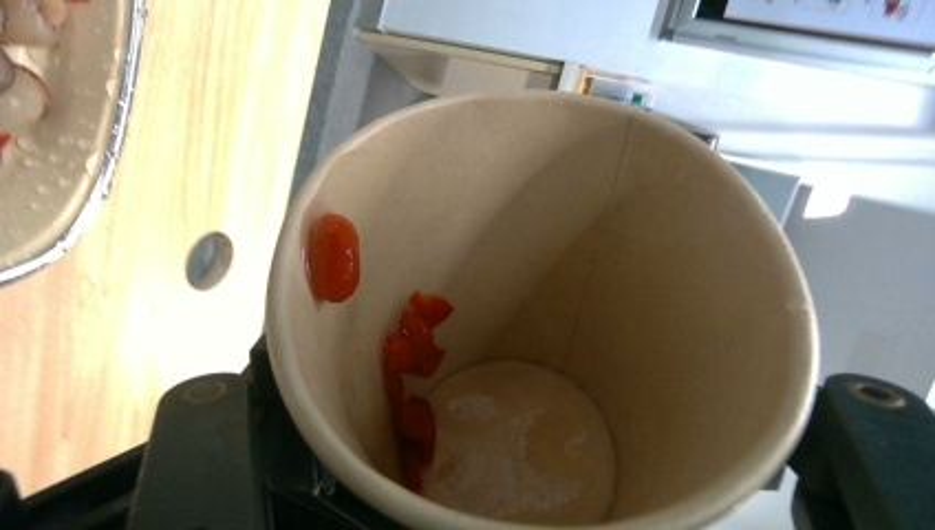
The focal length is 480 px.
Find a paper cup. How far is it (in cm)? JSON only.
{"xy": [541, 310], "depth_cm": 16.2}
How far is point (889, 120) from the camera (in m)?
1.219
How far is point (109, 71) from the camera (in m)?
0.150
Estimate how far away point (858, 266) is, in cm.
167.1
